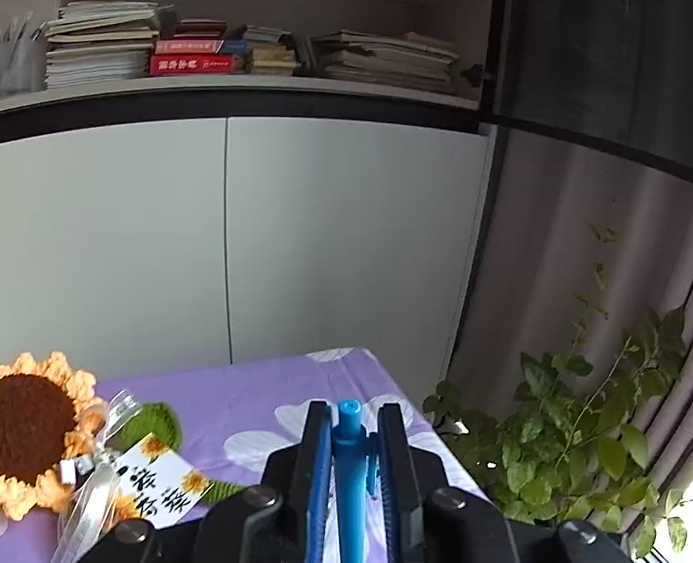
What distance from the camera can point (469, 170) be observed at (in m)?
0.819

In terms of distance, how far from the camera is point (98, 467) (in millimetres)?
300

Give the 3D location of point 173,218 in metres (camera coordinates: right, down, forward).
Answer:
(-0.275, -0.103, 0.628)

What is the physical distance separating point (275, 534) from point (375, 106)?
73.7 centimetres

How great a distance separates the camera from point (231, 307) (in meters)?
0.740

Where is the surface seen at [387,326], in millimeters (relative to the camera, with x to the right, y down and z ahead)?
(90, 97, 912)

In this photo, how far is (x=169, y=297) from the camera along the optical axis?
68.2cm

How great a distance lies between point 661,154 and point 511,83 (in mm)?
351

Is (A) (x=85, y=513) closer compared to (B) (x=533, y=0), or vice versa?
(A) (x=85, y=513)

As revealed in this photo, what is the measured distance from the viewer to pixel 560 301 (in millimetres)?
768

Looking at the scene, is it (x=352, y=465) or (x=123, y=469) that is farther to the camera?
(x=123, y=469)

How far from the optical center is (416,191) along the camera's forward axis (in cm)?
79.3

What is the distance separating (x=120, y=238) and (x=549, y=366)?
71.0 cm

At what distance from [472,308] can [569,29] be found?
0.690 m

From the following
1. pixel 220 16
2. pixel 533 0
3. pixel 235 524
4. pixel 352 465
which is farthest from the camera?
pixel 220 16

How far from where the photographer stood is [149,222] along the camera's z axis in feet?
2.015

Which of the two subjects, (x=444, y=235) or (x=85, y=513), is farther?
(x=444, y=235)

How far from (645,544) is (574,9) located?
929 mm

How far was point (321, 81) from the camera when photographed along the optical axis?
650 mm

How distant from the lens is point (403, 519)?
0.070 m

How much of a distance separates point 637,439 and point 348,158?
677 millimetres

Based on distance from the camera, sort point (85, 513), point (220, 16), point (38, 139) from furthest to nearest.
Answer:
point (220, 16)
point (38, 139)
point (85, 513)

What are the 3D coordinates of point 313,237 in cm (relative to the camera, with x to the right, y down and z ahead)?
(-5.9, -7.9, 74.8)
